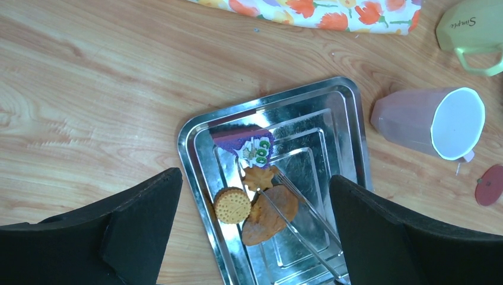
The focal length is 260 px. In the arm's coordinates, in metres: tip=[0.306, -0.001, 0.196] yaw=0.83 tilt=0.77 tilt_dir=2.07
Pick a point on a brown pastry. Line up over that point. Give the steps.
Brown pastry: at (272, 217)
Going straight down, the gripper lands at: (216, 140)
Gap right in the image ≈ 0.075 m
Gap up in the image ≈ -0.106 m
Image right, in the arm's axes = (cos(yaw), sin(yaw)) = (cos(0.83), sin(0.83)) = (0.675, 0.738)
Image up, in the arm's axes = (-sin(yaw), cos(yaw)) = (-0.738, 0.675)
Move = gap right × image right + gap up × image up = 0.075 × (0.675, 0.738) + (-0.106) × (-0.738, 0.675) = (0.129, -0.016) m
New position = tip + move = (0.306, -0.001) + (0.129, -0.016) = (0.435, -0.017) m
Length of the move = √(0.129² + (-0.016)²) = 0.130 m
Lined up before moving (within 0.02 m)? 0.130 ≥ 0.02, so no
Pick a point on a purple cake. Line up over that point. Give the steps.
Purple cake: at (246, 144)
Going straight down, the gripper lands at: (216, 140)
Gap right in the image ≈ 0.033 m
Gap up in the image ≈ -0.004 m
Image right, in the arm's axes = (cos(yaw), sin(yaw)) = (cos(0.83), sin(0.83)) = (0.675, 0.738)
Image up, in the arm's axes = (-sin(yaw), cos(yaw)) = (-0.738, 0.675)
Move = gap right × image right + gap up × image up = 0.033 × (0.675, 0.738) + (-0.004) × (-0.738, 0.675) = (0.025, 0.022) m
New position = tip + move = (0.306, -0.001) + (0.025, 0.022) = (0.331, 0.021) m
Length of the move = √(0.025² + 0.022²) = 0.033 m
Lined up before moving (within 0.02 m)? 0.033 ≥ 0.02, so no
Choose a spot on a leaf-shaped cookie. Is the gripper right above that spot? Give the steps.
Leaf-shaped cookie: at (259, 177)
Going straight down, the gripper lands at: (216, 140)
Gap right in the image ≈ 0.059 m
Gap up in the image ≈ -0.053 m
Image right, in the arm's axes = (cos(yaw), sin(yaw)) = (cos(0.83), sin(0.83)) = (0.675, 0.738)
Image up, in the arm's axes = (-sin(yaw), cos(yaw)) = (-0.738, 0.675)
Move = gap right × image right + gap up × image up = 0.059 × (0.675, 0.738) + (-0.053) × (-0.738, 0.675) = (0.079, 0.008) m
New position = tip + move = (0.306, -0.001) + (0.079, 0.008) = (0.385, 0.007) m
Length of the move = √(0.079² + 0.008²) = 0.079 m
Lined up (within 0.02 m)? 0.079 ≥ 0.02, so no
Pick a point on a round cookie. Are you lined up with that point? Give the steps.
Round cookie: at (231, 205)
Going straight down, the gripper lands at: (216, 140)
Gap right in the image ≈ 0.021 m
Gap up in the image ≈ -0.088 m
Image right, in the arm's axes = (cos(yaw), sin(yaw)) = (cos(0.83), sin(0.83)) = (0.675, 0.738)
Image up, in the arm's axes = (-sin(yaw), cos(yaw)) = (-0.738, 0.675)
Move = gap right × image right + gap up × image up = 0.021 × (0.675, 0.738) + (-0.088) × (-0.738, 0.675) = (0.079, -0.044) m
New position = tip + move = (0.306, -0.001) + (0.079, -0.044) = (0.385, -0.045) m
Length of the move = √(0.079² + (-0.044)²) = 0.090 m
Lined up (within 0.02 m)? 0.090 ≥ 0.02, so no
